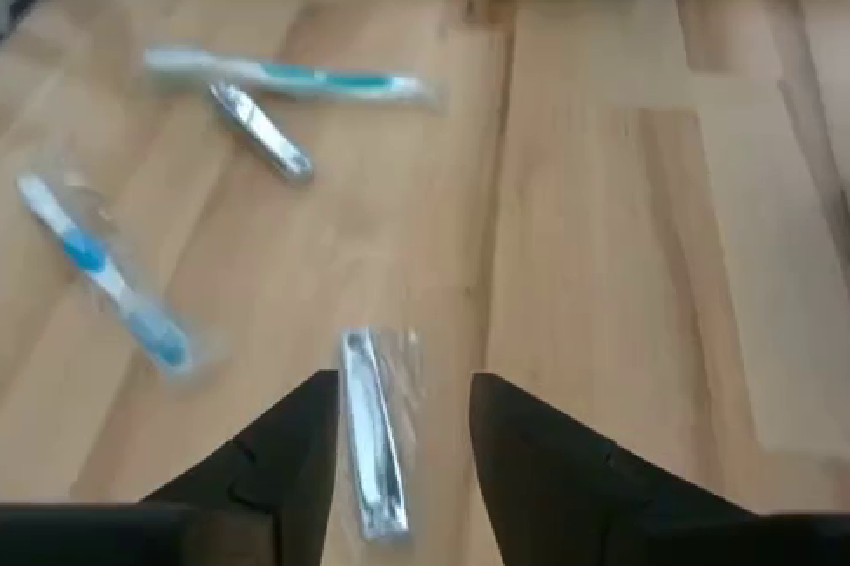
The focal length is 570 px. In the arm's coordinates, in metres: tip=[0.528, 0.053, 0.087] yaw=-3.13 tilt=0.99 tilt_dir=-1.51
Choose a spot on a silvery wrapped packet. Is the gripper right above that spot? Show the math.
Silvery wrapped packet: pixel (370, 441)
Where the gripper would land: (418, 522)
Gap right in the image ~ -0.015 m
Gap up in the image ~ 0.025 m
Image right, in the arm's axes = (cos(yaw), sin(yaw)) = (cos(-3.13), sin(-3.13)) = (-1.000, -0.012)
Image up, in the arm's axes = (-sin(yaw), cos(yaw)) = (0.012, -1.000)
Move = gap right * image right + gap up * image up = -0.015 * (-1.000, -0.012) + 0.025 * (0.012, -1.000) = (0.015, -0.025) m
New position = tip + move = (0.528, 0.053) + (0.015, -0.025) = (0.543, 0.028) m
Distance to move = sqrt(0.015**2 + (-0.025)**2) = 0.029 m
Lined up (within 0.02 m)? 0.029 >= 0.02, so no
